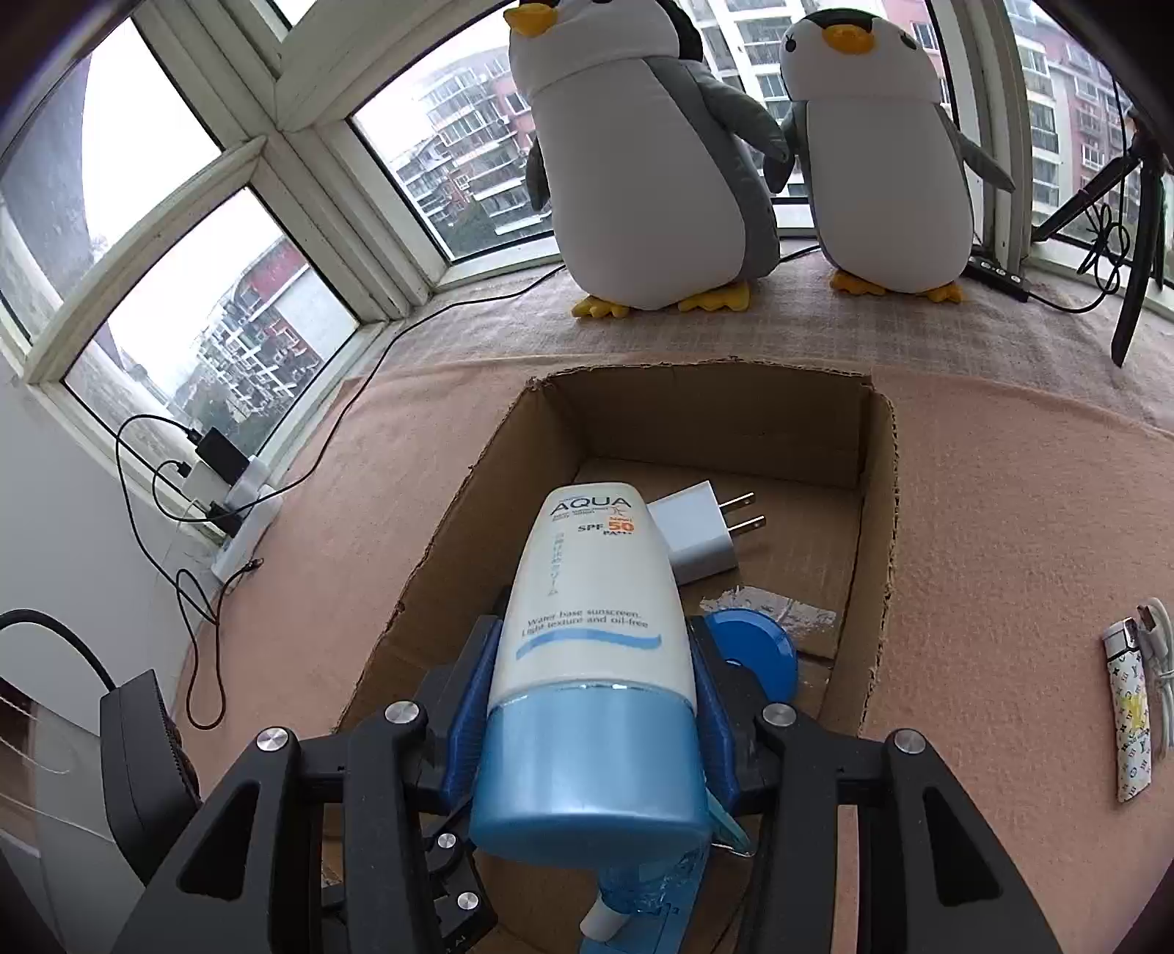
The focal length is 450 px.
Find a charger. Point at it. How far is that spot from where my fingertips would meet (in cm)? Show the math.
Where the fingertips would meet: pixel (593, 633), depth ≈ 12.9 cm
Charger: pixel (698, 536), depth ≈ 17.4 cm
Forward = object depth − fingertip depth = 17.4 − 12.9 = 4.5 cm
Right of the fingertips ≈ 4.2 cm
Down from the fingertips ≈ -2.6 cm
Distance = √(forward² + right² + down²) = √(4.5² + 4.2² + (-2.6)²) = 6.7 cm
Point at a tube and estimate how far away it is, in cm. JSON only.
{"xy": [595, 588], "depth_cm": 10.1}
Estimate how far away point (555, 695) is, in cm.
7.9
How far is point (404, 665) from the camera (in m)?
0.18
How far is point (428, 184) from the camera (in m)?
0.45
